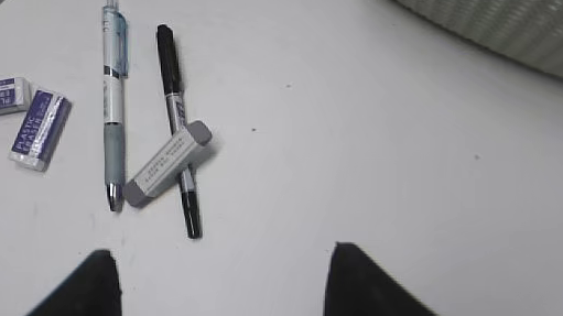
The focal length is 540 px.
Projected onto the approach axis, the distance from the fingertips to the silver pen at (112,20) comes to 25.6 centimetres.
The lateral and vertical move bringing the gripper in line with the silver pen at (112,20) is 6.6 centimetres left and 2.1 centimetres up.
